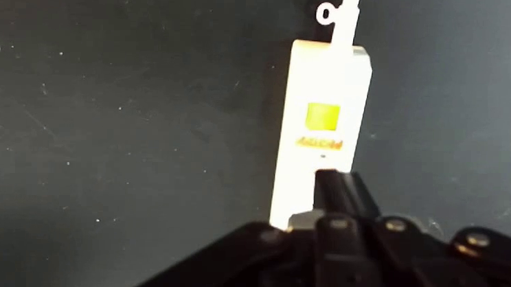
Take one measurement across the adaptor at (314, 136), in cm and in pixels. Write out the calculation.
Real size ≈ 5.2 cm
Endpoints: (280, 132), (355, 142)
Size in pixels = √((355 − 280)² + (142 − 132)²) = 76 px
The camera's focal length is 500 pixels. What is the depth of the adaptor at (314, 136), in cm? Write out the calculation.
Distance from the camera = focal length × real size / size in pixels = 500 × 5.2 / 76 = 34.2 cm
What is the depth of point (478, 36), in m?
0.331
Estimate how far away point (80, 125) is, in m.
0.391
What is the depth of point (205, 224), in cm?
43.0
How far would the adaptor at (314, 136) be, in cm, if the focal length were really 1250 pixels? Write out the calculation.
Distance from the camera = focal length × real size / size in pixels = 1250 × 5.2 / 76 = 85.5 cm
